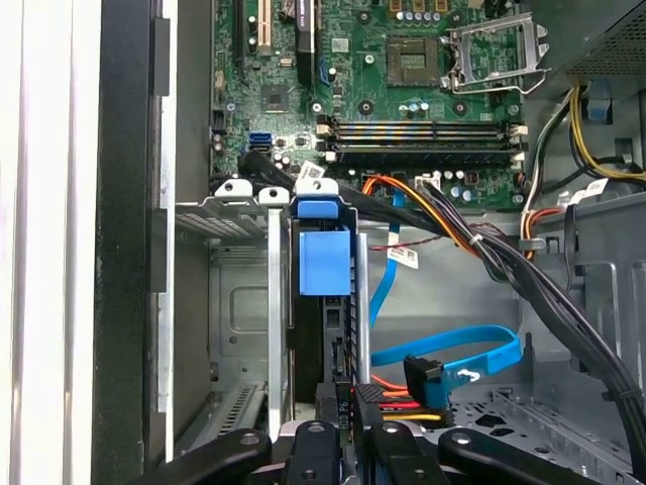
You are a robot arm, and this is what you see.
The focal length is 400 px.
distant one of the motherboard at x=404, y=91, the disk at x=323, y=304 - The motherboard
